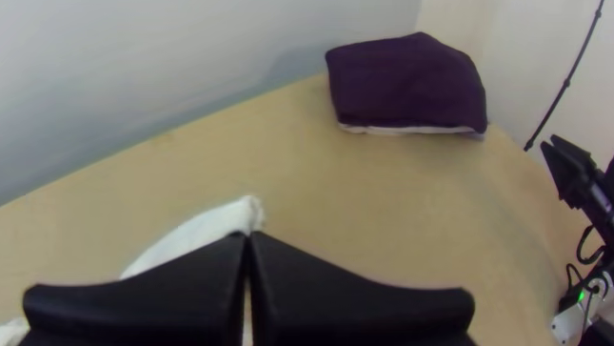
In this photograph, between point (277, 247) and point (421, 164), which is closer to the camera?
point (277, 247)

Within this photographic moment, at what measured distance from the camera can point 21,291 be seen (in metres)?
0.292

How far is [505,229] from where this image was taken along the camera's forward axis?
490 mm

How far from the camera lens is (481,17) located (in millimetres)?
1180

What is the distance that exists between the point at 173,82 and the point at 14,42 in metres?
0.323

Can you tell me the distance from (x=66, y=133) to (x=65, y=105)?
0.064m

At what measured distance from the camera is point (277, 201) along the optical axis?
0.464 meters

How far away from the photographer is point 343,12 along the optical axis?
2.500 ft

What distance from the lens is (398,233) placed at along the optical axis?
0.460 metres

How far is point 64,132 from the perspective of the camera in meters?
0.487

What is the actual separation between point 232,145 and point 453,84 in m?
0.402

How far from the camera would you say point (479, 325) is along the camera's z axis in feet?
1.243

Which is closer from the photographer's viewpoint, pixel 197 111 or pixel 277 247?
pixel 277 247

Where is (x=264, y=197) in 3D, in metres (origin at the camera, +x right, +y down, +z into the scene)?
(-0.061, 0.035, 0.465)

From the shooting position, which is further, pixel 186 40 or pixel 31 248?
pixel 186 40

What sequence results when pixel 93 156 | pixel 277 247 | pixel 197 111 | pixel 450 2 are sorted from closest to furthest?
pixel 277 247, pixel 93 156, pixel 197 111, pixel 450 2

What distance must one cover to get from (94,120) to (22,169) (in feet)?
0.615

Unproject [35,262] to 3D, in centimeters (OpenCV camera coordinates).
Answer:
(-36.3, 13.3, 32.4)

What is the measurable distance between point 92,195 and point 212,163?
0.195m

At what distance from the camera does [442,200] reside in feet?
1.675

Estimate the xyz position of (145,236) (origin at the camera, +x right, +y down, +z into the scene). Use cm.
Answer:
(-21.1, 8.8, 39.2)

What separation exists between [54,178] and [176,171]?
319mm

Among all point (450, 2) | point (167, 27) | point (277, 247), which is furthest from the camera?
point (450, 2)
